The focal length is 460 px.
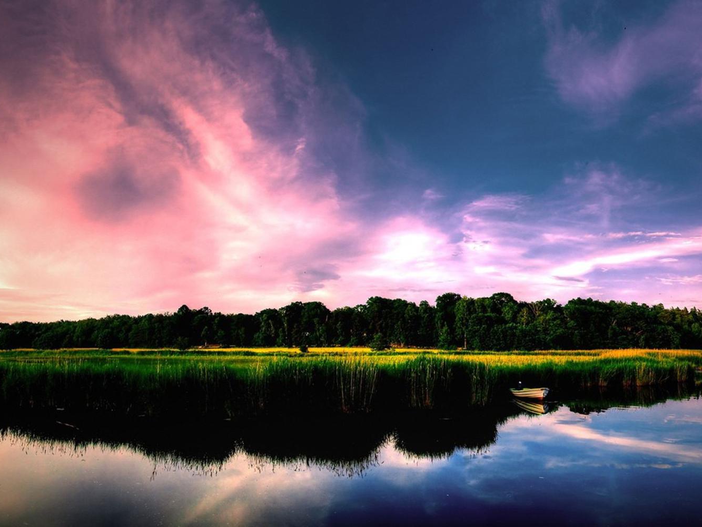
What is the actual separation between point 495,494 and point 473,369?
11.9 metres

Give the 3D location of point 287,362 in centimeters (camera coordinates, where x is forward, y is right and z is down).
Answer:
(1878, -253, 403)

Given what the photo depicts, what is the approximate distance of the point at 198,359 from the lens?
38.5 meters

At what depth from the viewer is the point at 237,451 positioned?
12667mm

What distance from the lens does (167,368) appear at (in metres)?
18.8

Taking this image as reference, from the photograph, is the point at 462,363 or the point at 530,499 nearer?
the point at 530,499

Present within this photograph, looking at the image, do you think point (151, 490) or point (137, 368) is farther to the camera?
point (137, 368)

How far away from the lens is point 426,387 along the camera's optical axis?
19.2m

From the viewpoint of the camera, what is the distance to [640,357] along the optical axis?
35.2 meters

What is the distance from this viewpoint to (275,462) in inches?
462

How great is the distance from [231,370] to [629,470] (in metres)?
13.9

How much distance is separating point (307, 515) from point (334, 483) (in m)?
1.83

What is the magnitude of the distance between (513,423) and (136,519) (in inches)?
511

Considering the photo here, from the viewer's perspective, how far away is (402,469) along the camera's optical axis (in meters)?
11.3

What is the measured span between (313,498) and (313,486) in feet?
2.19

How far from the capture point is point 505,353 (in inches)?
1771

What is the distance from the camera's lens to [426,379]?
19209mm

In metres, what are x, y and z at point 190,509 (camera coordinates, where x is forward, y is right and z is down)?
(8.79, -2.97, 4.61)

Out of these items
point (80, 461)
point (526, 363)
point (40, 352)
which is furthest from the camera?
point (40, 352)

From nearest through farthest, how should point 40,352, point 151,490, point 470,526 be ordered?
point 470,526 < point 151,490 < point 40,352

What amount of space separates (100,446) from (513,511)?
11.1 m

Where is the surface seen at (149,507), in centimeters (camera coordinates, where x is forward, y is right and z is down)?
(895, -379, 463)

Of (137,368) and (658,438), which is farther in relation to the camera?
(137,368)
